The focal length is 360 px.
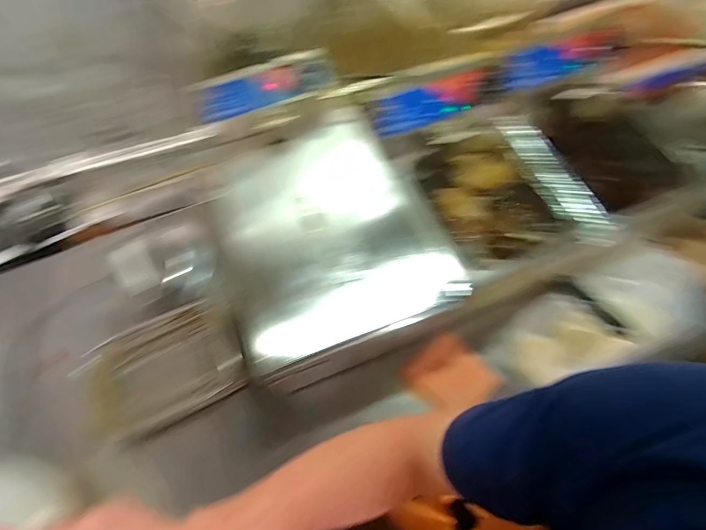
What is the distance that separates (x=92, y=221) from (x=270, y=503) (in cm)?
95.8

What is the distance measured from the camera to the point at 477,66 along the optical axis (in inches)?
29.46

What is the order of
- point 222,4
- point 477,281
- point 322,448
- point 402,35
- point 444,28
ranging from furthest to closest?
point 402,35 → point 444,28 → point 222,4 → point 477,281 → point 322,448

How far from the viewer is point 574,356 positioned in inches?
26.04

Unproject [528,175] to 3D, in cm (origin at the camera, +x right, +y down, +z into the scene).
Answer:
(35.2, -17.9, 71.4)

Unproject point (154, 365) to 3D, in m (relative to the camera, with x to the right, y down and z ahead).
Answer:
(-0.412, 0.209, 0.741)

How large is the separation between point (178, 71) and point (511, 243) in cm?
79.8

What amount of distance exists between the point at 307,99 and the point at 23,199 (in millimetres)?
754

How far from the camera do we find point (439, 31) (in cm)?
88.9

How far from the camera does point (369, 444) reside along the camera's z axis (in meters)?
0.399

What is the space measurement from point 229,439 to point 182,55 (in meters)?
0.830

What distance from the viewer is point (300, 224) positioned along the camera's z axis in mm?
701

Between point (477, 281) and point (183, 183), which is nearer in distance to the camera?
point (477, 281)

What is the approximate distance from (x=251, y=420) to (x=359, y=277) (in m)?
0.405

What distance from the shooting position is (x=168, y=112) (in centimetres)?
83.4

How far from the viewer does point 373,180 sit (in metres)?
0.881

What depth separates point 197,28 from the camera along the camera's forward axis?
73.4 centimetres

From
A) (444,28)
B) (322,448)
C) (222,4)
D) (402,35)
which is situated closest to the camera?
(322,448)

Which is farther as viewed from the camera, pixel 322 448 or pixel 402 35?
pixel 402 35

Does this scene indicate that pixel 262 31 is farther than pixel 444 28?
No

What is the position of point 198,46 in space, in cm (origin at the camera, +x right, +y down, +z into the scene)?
(-32.6, -46.1, 75.4)

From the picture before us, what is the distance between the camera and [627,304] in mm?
648

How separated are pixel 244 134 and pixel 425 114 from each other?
1.418ft
